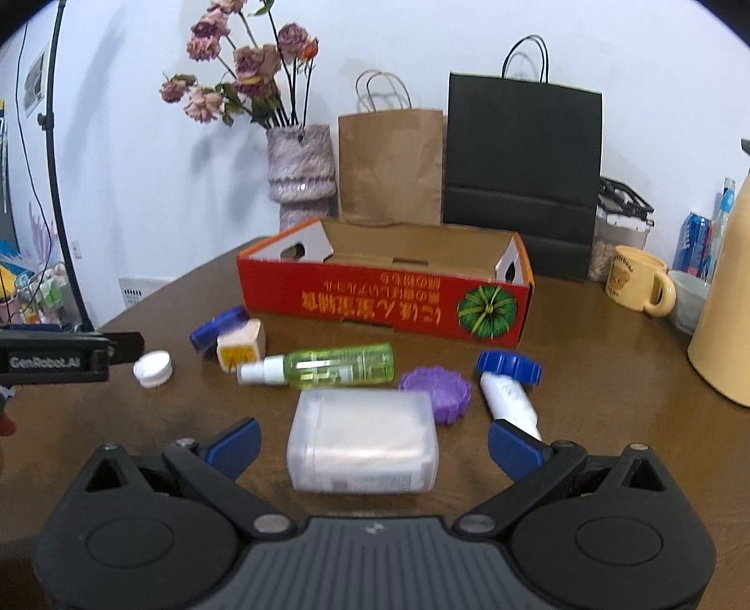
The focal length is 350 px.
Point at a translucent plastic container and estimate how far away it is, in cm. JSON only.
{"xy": [352, 441], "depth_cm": 18.4}
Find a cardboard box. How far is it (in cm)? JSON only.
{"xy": [446, 280], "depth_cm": 32.1}
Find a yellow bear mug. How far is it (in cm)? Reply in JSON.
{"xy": [639, 285], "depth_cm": 40.2}
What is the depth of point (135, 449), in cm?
21.7
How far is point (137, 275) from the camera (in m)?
1.033
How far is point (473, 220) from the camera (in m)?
0.529
